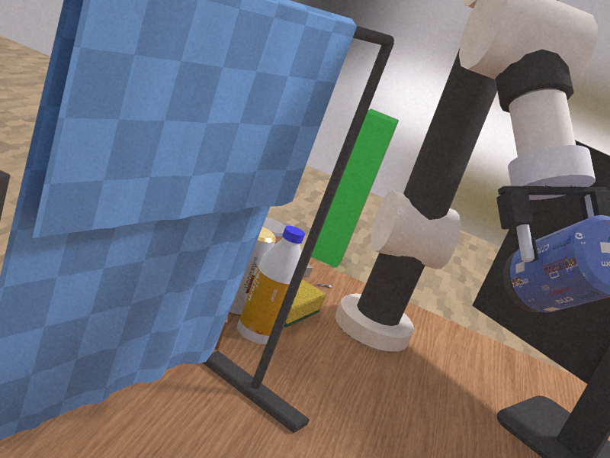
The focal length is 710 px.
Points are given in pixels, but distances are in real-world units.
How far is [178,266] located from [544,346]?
0.664 metres

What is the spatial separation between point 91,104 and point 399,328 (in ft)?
2.609

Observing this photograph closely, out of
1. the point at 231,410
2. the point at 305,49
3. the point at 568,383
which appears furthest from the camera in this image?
the point at 568,383

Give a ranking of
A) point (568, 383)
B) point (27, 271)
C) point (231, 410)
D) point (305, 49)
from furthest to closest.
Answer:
point (568, 383)
point (231, 410)
point (305, 49)
point (27, 271)

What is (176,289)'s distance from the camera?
26.69 inches

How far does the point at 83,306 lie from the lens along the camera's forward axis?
57.9 cm

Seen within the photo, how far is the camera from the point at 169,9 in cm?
47.8

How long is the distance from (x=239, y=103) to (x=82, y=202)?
0.534 ft

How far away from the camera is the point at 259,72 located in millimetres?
589

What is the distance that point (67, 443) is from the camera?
714 mm

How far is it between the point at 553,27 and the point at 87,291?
530 mm

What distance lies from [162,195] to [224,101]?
0.294 feet

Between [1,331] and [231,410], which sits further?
[231,410]

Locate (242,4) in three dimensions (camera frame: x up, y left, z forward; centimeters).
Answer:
(16.9, 4.7, 53.3)

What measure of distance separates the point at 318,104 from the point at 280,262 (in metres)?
0.353

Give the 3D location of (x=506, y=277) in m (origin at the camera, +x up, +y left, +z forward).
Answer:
(-0.052, -0.216, 0.760)

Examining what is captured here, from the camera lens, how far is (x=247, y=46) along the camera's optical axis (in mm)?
561

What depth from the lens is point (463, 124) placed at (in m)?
1.055

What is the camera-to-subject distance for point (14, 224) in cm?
48.2

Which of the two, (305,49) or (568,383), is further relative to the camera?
(568,383)

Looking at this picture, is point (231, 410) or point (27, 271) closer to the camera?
point (27, 271)

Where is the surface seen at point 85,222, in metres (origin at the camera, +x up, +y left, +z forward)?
(0.005, 0.156, 0.504)

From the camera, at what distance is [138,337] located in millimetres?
670
